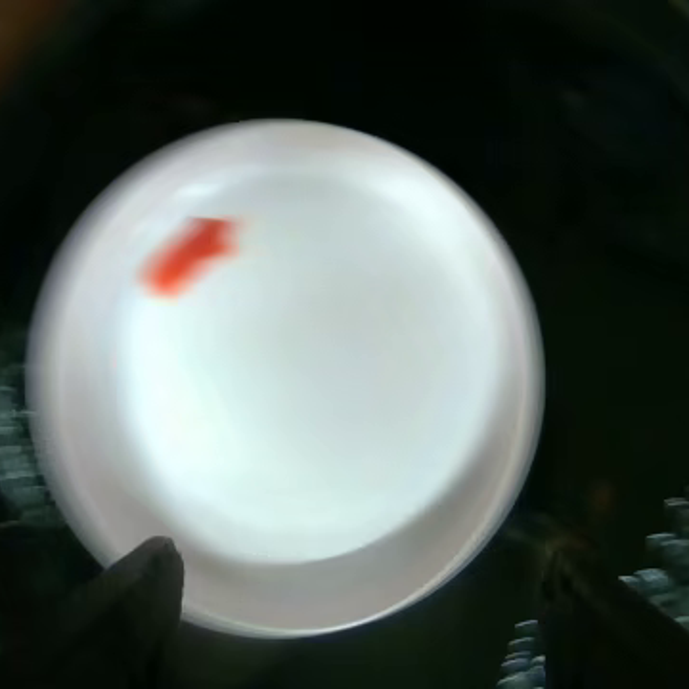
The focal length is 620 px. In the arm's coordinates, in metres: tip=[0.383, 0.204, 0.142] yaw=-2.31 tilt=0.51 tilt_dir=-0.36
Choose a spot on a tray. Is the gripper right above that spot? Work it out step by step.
Tray: pixel (678, 230)
Going straight down, the gripper lands at: (434, 451)
Gap right in the picture ≈ 0.087 m
Gap up in the picture ≈ 0.080 m
Picture right, in the arm's axes = (cos(yaw), sin(yaw)) = (cos(-2.31), sin(-2.31)) = (-0.674, -0.739)
Picture up, in the arm's axes = (-sin(yaw), cos(yaw)) = (0.739, -0.674)
Move = gap right × picture right + gap up × picture up = 0.087 × (-0.674, -0.739) + 0.080 × (0.739, -0.674) = (0.000, -0.118) m
Goal = tip + move = (0.383, 0.204) + (0.000, -0.118) = (0.383, 0.086) m
Length of the move = √(0.000² + (-0.118)²) = 0.118 m
Lined up (within 0.02 m)? 0.118 ≥ 0.02, so no
